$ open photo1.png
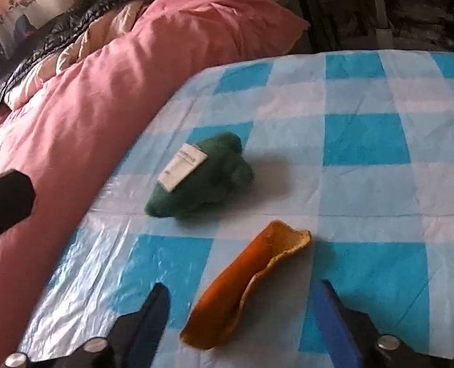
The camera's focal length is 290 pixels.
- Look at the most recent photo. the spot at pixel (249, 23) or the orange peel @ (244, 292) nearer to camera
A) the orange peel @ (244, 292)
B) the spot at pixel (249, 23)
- A
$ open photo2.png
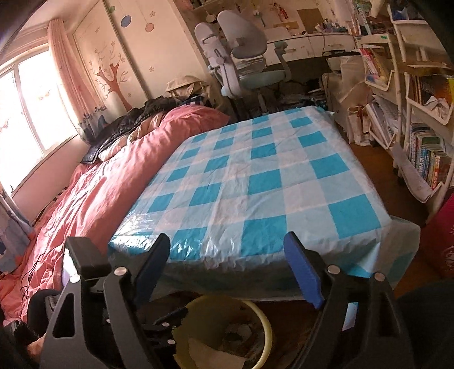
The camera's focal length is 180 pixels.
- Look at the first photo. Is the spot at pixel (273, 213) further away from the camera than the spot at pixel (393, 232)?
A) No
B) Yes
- B
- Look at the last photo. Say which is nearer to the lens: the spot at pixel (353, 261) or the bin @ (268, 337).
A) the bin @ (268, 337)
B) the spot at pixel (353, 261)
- B
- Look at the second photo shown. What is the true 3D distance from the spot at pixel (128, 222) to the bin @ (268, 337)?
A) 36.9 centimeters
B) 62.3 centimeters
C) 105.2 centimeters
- A
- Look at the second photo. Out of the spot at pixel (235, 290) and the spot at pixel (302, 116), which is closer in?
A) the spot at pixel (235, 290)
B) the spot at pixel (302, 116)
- A
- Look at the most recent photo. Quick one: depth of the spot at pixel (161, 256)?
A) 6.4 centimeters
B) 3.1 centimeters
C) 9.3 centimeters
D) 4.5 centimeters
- C
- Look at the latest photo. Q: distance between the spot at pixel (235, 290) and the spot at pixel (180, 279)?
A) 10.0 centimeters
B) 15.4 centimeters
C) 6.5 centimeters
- A
